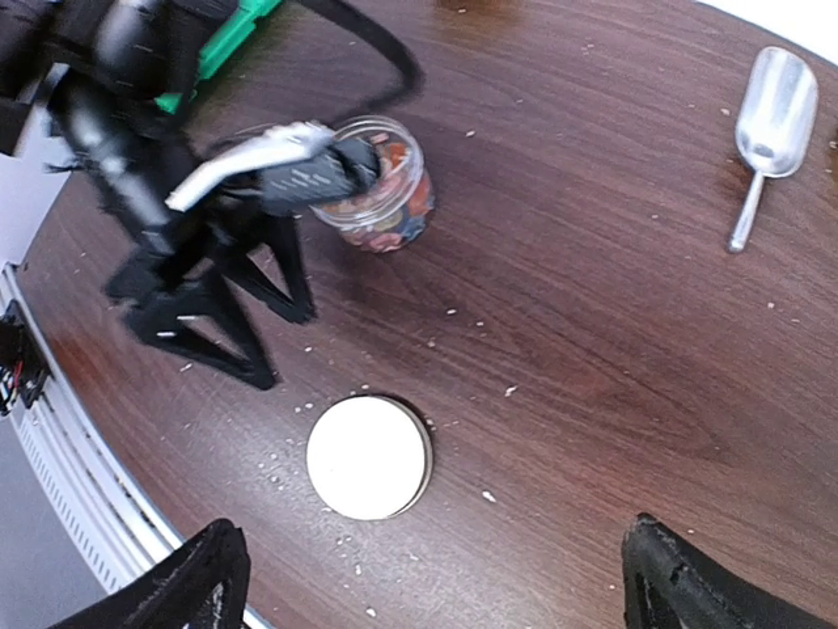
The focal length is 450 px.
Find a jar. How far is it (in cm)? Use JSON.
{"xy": [388, 216], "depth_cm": 28.6}
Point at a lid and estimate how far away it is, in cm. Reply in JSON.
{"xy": [368, 457], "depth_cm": 27.5}
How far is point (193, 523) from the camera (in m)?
0.30
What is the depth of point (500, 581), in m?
0.24
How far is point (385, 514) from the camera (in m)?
0.26
